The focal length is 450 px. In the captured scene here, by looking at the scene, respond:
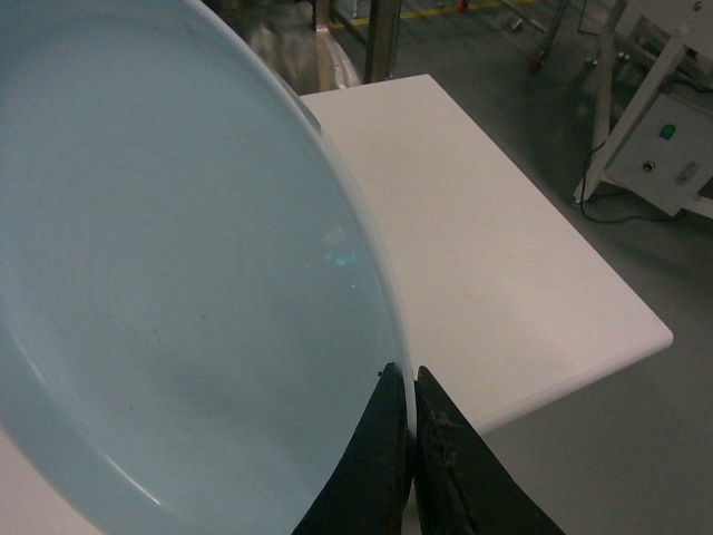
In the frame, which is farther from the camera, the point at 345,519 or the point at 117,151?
the point at 117,151

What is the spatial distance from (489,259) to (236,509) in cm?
37.5

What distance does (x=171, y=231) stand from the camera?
11.9cm

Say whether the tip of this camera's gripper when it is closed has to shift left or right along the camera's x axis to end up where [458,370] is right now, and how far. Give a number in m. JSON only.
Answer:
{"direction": "right", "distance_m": 0.073}

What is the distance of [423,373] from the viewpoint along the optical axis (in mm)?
92

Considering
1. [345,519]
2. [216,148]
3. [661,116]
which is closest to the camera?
[345,519]

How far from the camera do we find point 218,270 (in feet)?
0.38

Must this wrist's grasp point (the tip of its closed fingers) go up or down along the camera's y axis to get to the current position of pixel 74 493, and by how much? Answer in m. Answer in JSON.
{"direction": "down", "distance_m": 0.054}

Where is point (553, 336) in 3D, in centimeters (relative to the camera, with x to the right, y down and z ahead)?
(17.6, 5.4, 41.5)

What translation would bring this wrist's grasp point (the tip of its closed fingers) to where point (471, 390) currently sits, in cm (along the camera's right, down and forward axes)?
(8.2, 7.2, 27.8)

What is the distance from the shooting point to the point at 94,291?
143mm

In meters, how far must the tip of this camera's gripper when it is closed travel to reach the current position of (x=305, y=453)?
0.04

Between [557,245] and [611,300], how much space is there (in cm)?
7.9

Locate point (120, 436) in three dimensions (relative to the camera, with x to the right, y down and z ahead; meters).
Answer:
(-0.090, 0.058, 0.164)

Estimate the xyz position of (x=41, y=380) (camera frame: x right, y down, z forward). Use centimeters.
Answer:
(-11.8, 3.7, 16.3)

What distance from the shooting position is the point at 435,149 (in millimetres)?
573

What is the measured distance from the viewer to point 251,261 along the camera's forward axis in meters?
0.11

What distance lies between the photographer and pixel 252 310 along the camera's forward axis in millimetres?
117

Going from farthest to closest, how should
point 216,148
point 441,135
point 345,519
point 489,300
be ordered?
point 441,135, point 489,300, point 216,148, point 345,519

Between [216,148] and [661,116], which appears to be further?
[661,116]

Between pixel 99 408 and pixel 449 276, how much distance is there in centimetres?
34.3

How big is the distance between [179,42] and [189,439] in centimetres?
12.3

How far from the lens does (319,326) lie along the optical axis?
10.8 cm

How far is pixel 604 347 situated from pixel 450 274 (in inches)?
6.11

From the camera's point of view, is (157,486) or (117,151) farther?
(157,486)

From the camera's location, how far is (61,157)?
12.3cm

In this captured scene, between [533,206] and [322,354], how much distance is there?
1.531 feet
